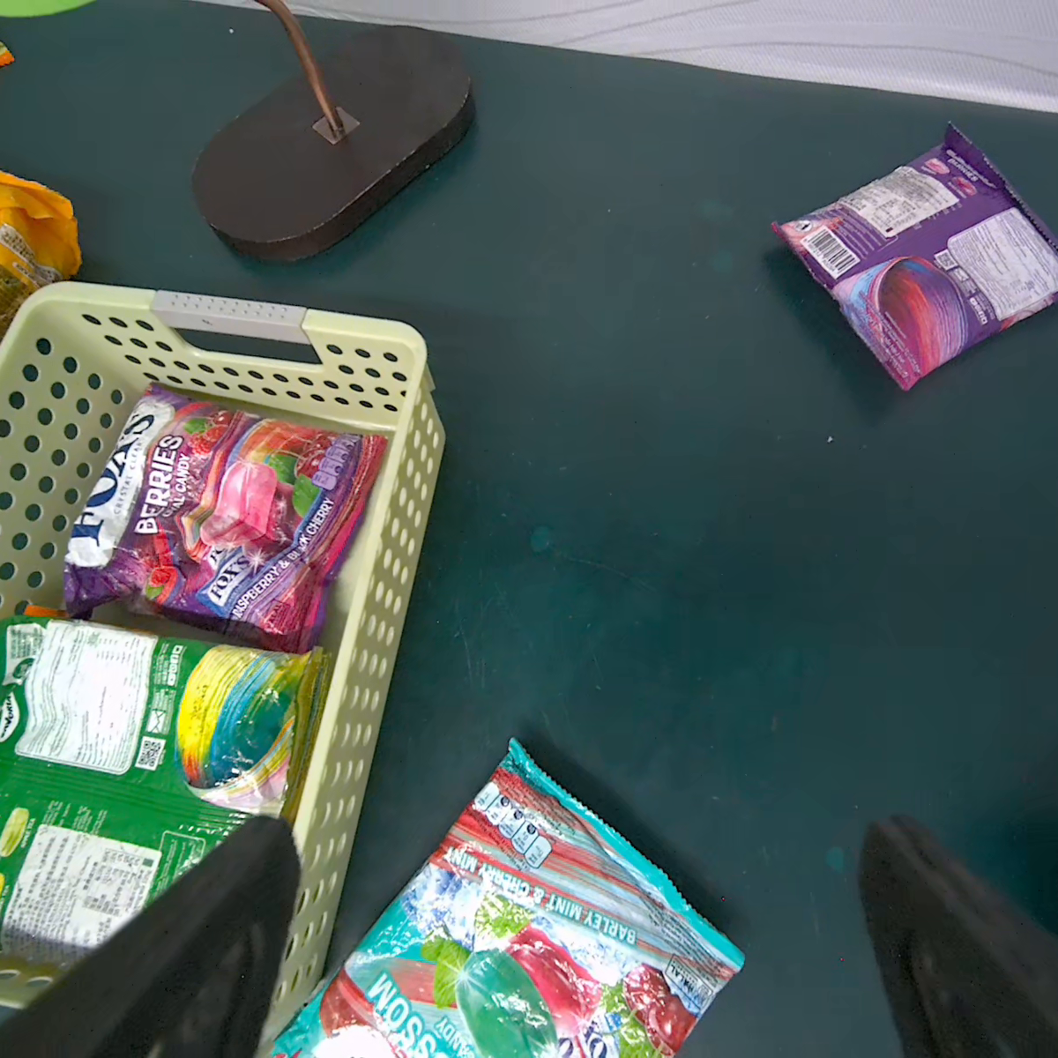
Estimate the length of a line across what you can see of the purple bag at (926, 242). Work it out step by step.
Physical span ≈ 12.9 cm
Endpoints: (888, 175), (981, 339)
Apparent span = sqrt((981 - 888)^2 + (339 - 175)^2) = 189 px
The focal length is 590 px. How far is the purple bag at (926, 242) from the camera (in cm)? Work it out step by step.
Distance = focal length * physical span / apparent span = 590 * 12.9 / 189 = 40.3 cm
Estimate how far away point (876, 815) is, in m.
0.30
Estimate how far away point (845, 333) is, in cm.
39.3
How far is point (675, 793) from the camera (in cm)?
30.1
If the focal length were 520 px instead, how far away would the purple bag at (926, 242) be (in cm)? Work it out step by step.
Distance = focal length * physical span / apparent span = 520 * 12.9 / 189 = 35.5 cm
